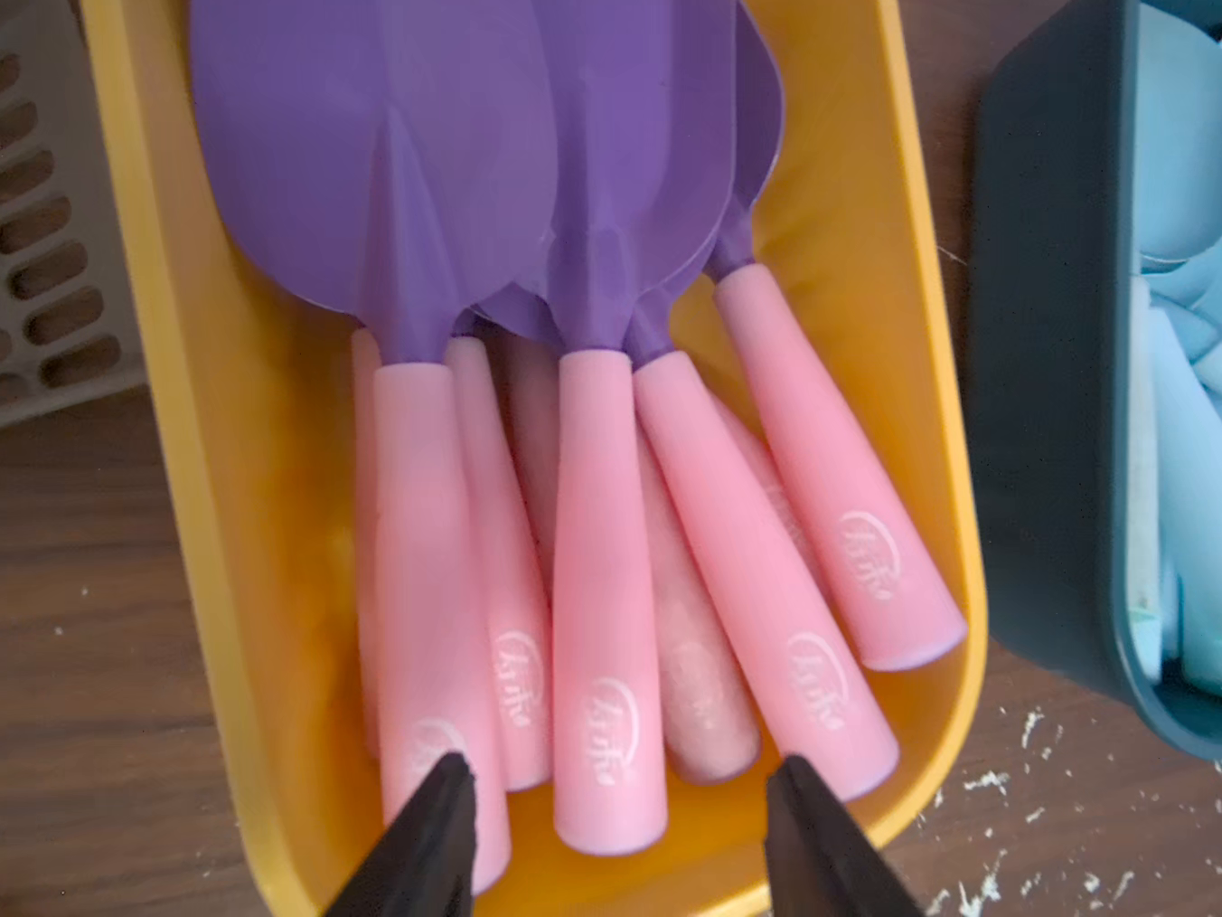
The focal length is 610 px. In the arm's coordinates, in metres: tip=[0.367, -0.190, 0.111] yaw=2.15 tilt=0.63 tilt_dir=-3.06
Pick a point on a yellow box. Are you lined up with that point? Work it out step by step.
Yellow box: pixel (244, 357)
Spot straight below the gripper: (549, 651)
Gap right in the picture: about -0.063 m
Gap up in the picture: about 0.060 m
Picture right, in the arm's axes = (cos(yaw), sin(yaw)) = (cos(2.15), sin(2.15)) = (-0.547, 0.837)
Picture up, in the arm's axes = (-sin(yaw), cos(yaw)) = (-0.837, -0.547)
Move = gap right * picture right + gap up * picture up = -0.063 * (-0.547, 0.837) + 0.060 * (-0.837, -0.547) = (-0.016, -0.086) m
Goal = tip + move = (0.367, -0.190) + (-0.016, -0.086) = (0.351, -0.276) m
Length of the move = sqrt((-0.016)^2 + (-0.086)^2) = 0.087 m
Lined up (within 0.02 m)? 0.087 >= 0.02, so no
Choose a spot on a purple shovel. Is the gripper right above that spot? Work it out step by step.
Purple shovel: pixel (371, 70)
Spot straight below the gripper: (549, 651)
Gap right in the picture: about -0.040 m
Gap up in the picture: about 0.119 m
Picture right, in the arm's axes = (cos(yaw), sin(yaw)) = (cos(2.15), sin(2.15)) = (-0.547, 0.837)
Picture up, in the arm's axes = (-sin(yaw), cos(yaw)) = (-0.837, -0.547)
Move = gap right * picture right + gap up * picture up = -0.040 * (-0.547, 0.837) + 0.119 * (-0.837, -0.547) = (-0.078, -0.099) m
Goal = tip + move = (0.367, -0.190) + (-0.078, -0.099) = (0.289, -0.289) m
Length of the move = sqrt((-0.078)^2 + (-0.099)^2) = 0.126 m
Lined up (within 0.02 m)? 0.126 >= 0.02, so no
